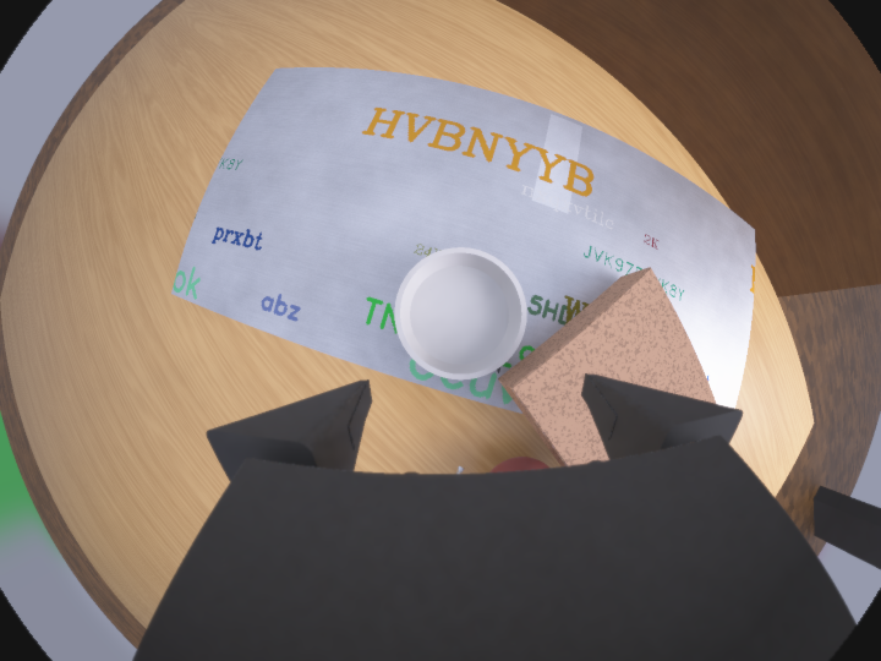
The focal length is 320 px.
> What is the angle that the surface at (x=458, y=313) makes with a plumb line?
About 90°
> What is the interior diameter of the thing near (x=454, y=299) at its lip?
About 0.06 metres
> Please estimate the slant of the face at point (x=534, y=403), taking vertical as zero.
About 89°
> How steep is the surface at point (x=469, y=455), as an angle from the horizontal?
About 0°
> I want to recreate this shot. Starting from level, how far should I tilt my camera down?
About 89°
